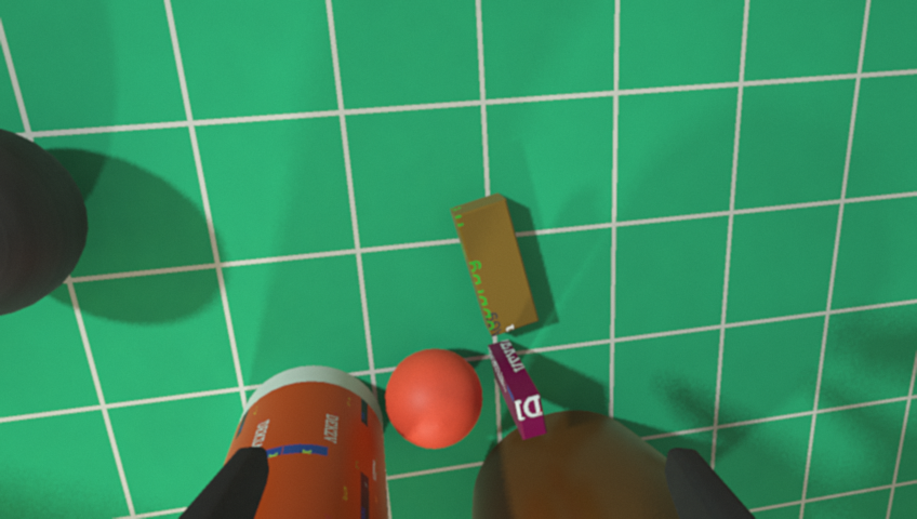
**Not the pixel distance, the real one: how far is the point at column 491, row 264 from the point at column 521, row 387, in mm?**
53

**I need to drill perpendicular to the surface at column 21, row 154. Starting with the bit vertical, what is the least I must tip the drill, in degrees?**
79

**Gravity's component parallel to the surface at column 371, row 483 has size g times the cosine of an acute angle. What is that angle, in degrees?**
0

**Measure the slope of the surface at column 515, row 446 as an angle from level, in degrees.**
79

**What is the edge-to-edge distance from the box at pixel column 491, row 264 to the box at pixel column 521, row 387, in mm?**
11

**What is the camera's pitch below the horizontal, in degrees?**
71

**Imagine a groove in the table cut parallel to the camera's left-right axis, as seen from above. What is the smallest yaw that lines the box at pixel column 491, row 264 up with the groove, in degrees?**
73

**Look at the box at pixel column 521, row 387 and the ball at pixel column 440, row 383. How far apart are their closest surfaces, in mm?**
9

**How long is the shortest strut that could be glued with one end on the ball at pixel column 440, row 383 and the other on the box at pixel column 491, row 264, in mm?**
16

